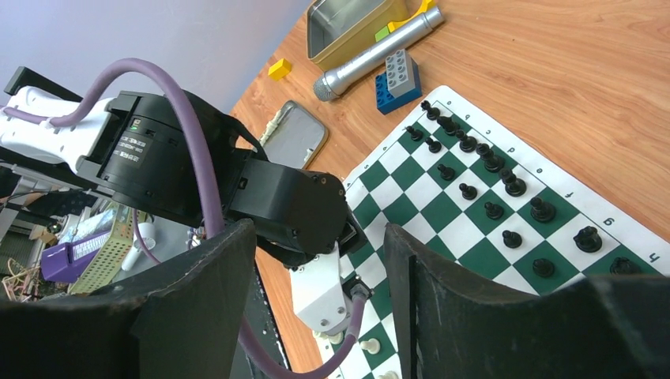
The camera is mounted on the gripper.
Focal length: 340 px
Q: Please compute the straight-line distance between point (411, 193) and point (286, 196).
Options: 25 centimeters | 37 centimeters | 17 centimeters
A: 25 centimeters
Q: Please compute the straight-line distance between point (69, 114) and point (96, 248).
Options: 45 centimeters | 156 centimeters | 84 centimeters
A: 84 centimeters
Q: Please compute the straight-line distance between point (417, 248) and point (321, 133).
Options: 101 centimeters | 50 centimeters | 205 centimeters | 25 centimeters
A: 50 centimeters
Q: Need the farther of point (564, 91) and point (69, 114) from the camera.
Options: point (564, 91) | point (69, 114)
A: point (564, 91)
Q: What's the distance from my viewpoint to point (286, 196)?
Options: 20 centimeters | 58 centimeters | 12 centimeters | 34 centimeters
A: 20 centimeters
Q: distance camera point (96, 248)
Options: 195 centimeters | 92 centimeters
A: 92 centimeters
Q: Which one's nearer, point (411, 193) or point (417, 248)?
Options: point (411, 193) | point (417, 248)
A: point (417, 248)
